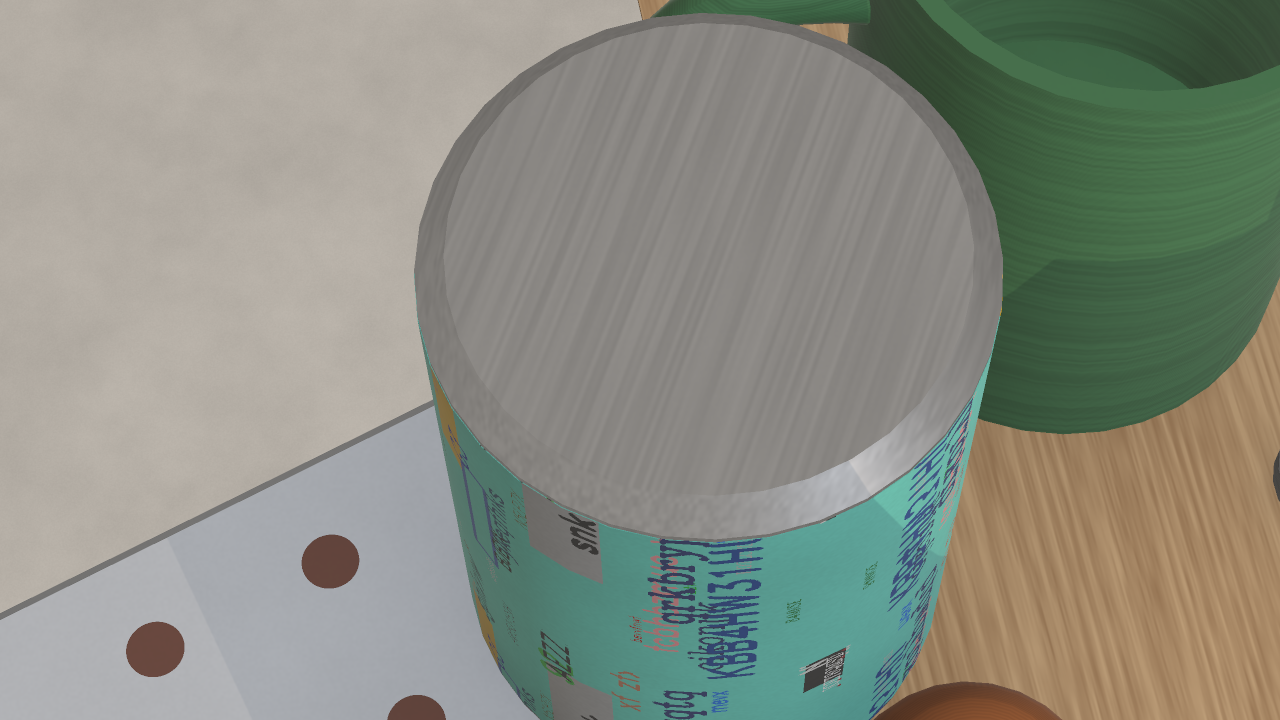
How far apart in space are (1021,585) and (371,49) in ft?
3.162

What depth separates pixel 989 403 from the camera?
461mm

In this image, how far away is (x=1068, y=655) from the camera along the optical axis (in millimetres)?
450

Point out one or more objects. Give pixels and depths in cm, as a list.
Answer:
- mug (1099, 182): 39.0 cm

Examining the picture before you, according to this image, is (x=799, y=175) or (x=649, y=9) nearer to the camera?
(x=799, y=175)

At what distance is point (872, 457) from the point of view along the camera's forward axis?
34.7 cm

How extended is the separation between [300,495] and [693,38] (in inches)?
5.10

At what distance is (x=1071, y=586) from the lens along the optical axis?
0.455 meters

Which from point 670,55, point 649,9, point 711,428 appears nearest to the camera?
point 711,428

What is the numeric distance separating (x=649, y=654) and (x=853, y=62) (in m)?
0.084

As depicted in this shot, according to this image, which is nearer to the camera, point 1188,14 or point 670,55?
point 670,55

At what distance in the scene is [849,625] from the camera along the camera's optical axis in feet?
1.274

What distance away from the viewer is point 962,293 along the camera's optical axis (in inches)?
13.96

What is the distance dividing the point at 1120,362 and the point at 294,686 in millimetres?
138

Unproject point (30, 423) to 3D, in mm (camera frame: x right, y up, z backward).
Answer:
(-276, -29, -1301)

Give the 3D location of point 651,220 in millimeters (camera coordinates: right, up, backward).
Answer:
(1, 17, -360)

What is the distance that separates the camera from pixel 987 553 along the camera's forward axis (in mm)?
458

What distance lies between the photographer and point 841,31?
0.499m
